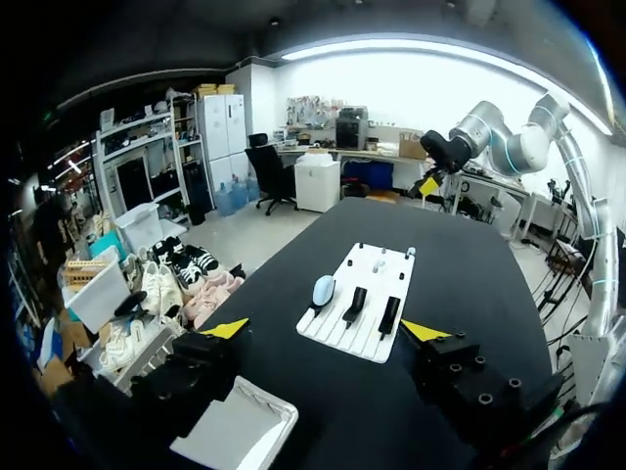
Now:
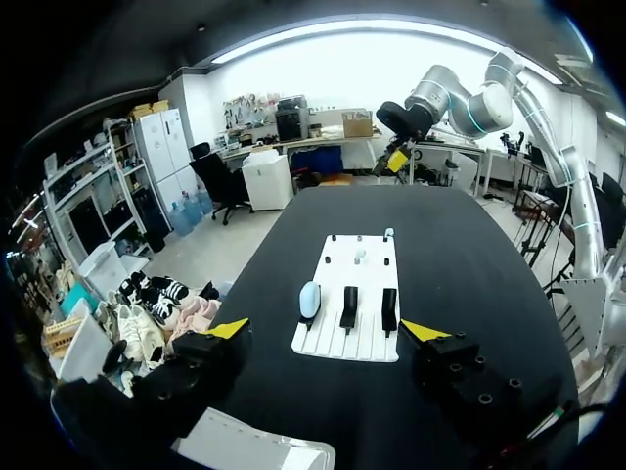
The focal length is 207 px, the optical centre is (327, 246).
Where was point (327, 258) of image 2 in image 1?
[349, 261]
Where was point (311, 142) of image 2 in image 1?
[366, 154]
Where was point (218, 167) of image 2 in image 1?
[272, 160]
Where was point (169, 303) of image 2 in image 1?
[197, 271]
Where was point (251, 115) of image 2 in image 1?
[313, 116]
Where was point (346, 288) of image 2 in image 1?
[357, 288]
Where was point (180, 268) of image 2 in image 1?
[213, 245]
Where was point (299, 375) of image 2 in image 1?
[294, 351]
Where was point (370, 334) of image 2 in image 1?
[367, 332]
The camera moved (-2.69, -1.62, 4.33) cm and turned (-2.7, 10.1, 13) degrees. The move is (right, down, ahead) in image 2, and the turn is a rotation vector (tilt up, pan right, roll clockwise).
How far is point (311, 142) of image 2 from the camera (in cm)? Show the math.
Match in image 1: (366, 154)
Lens distortion: too large to triangulate
Estimated depth ~ 243.3 cm
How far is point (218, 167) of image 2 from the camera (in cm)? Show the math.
Match in image 1: (272, 160)
Lens distortion: too large to triangulate
Estimated depth ~ 198.0 cm
